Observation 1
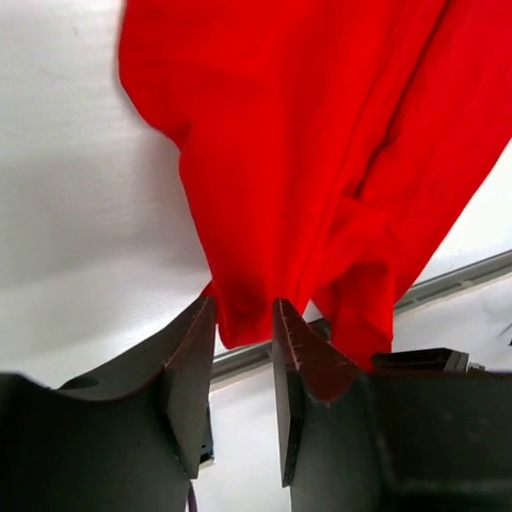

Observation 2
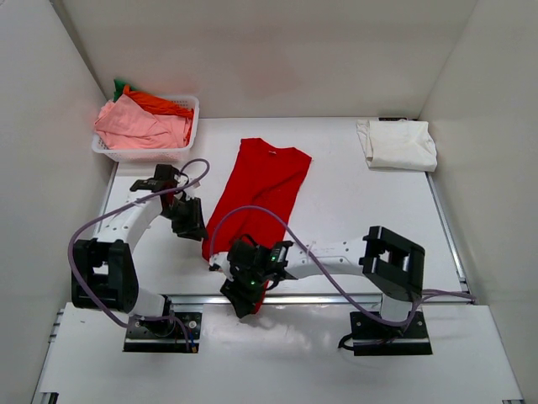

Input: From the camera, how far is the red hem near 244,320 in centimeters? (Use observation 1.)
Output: around 19.2 centimetres
